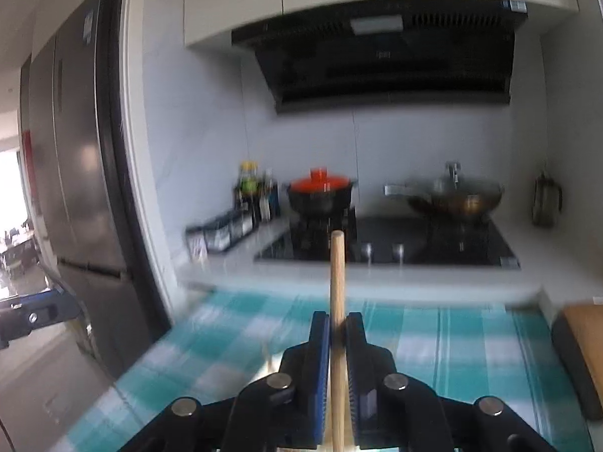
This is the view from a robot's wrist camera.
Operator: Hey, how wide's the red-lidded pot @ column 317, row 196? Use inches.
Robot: About 8.2 inches across.
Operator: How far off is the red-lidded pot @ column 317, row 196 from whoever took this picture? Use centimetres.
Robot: 93.3 centimetres from the camera.
